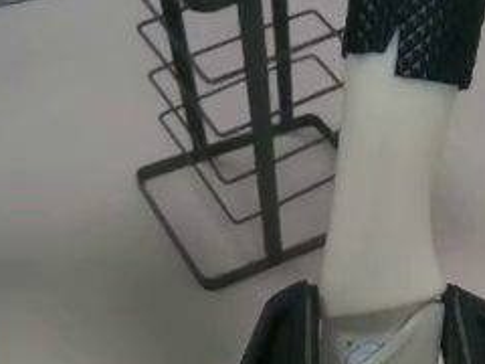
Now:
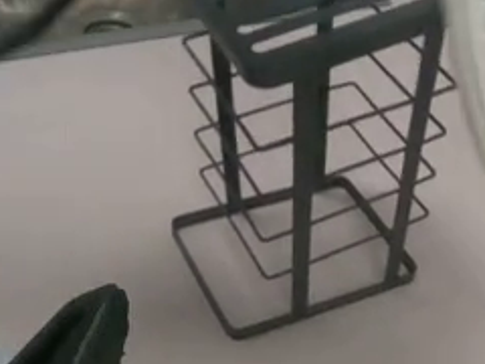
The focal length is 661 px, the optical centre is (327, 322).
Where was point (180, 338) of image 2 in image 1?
[151, 293]
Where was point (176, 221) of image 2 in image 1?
[141, 173]
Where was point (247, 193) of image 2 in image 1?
[211, 139]
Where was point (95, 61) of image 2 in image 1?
[47, 12]
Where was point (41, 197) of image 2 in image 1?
out of view
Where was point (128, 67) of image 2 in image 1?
[81, 16]
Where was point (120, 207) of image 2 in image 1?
[81, 162]
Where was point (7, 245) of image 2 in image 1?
out of view
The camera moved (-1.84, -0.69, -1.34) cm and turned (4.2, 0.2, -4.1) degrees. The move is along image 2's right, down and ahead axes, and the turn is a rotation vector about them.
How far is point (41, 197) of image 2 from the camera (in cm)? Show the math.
Match in image 1: out of view, so can't triangulate
Depth by eye ~ 53.7 cm
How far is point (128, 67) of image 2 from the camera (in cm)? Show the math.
Match in image 1: (81, 16)
Lens distortion: small
With the camera's turn undone = (81, 16) rotated by (-4.2, -0.2, 4.1) degrees = (106, 56)
Parallax in x = 106 - 128 = -22 px
Pixels from centre = 106 - 327 = -221 px
Depth = (focal length * move right - pixels from centre * move ahead) / parallax = (661 * (-1.84) - (-221) * (-1.34)) / (-22) = (-1216.24 - 296.14) / (-22) = -1512.38 / (-22) = 68.7 cm
